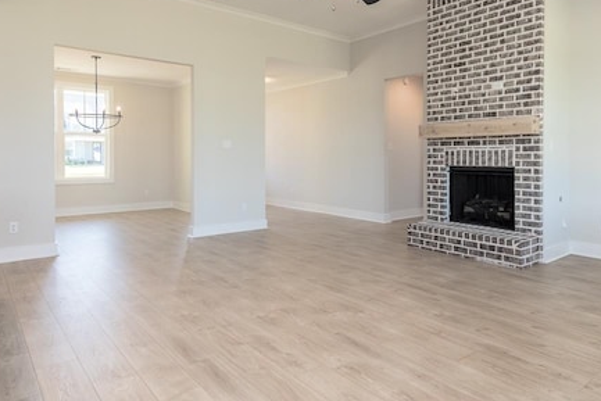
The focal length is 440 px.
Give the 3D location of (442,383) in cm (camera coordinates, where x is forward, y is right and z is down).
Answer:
(210, 69, 89)

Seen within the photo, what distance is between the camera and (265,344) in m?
2.65

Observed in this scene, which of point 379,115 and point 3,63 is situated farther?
point 379,115

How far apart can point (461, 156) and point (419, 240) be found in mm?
1123

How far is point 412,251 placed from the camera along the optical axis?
4988 millimetres

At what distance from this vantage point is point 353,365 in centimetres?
234

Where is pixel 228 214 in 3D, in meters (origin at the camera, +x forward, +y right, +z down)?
(6.46, -1.01, 0.19)

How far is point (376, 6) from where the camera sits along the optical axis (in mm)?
5814

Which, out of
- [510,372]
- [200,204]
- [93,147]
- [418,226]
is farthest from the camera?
[93,147]

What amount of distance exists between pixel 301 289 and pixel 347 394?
1.68 metres

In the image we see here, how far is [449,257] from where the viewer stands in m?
4.67

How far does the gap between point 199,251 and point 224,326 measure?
8.03 ft

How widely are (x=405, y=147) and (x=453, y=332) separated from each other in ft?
17.3

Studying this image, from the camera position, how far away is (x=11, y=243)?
4.96 metres

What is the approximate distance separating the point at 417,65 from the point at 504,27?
199 centimetres

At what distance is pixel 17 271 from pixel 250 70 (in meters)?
3.77

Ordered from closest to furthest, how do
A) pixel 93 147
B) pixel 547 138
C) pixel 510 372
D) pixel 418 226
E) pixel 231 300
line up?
pixel 510 372 → pixel 231 300 → pixel 547 138 → pixel 418 226 → pixel 93 147

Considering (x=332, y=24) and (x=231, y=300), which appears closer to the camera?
(x=231, y=300)

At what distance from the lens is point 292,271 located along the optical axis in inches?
170

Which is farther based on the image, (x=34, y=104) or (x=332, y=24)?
(x=332, y=24)

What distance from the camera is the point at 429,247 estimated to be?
500 centimetres

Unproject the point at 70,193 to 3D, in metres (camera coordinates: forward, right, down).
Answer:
(8.99, -4.38, -0.15)

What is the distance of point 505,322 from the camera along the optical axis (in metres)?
2.82
